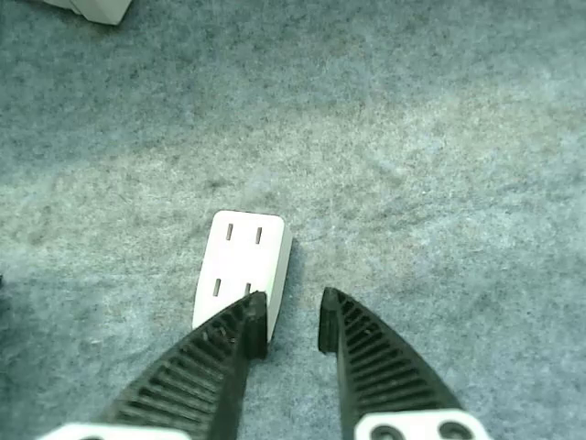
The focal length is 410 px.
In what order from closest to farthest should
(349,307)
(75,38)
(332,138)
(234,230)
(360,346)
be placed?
(360,346) < (349,307) < (234,230) < (332,138) < (75,38)

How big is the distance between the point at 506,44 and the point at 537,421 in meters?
0.168

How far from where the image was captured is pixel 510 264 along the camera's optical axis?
17.1 centimetres

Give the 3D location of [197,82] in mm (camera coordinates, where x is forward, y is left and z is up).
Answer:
(206, 53, 69)

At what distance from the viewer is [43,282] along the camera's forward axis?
0.181 meters

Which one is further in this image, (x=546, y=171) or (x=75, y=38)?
(x=75, y=38)

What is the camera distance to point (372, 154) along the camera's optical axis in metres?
0.188

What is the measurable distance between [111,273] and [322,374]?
100 mm

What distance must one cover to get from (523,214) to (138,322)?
0.555 feet

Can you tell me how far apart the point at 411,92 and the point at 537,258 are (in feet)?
0.304

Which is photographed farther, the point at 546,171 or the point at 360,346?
the point at 546,171

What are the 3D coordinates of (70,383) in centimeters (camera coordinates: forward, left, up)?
(16.8, 9.5, -6.6)

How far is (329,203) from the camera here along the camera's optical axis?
0.183 metres

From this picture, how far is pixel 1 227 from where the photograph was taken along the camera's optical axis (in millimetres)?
190

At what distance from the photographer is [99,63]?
8.40 inches

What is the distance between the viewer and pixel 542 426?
154mm

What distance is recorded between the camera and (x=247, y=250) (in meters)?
0.159

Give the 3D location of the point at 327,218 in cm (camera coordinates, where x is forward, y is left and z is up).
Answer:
(18.1, -1.1, 0.1)

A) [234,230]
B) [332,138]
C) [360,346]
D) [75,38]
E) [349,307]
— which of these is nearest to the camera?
[360,346]

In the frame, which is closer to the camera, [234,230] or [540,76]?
[234,230]

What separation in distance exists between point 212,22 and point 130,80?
52mm

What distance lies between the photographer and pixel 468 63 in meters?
0.200

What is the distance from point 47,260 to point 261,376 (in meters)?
0.108
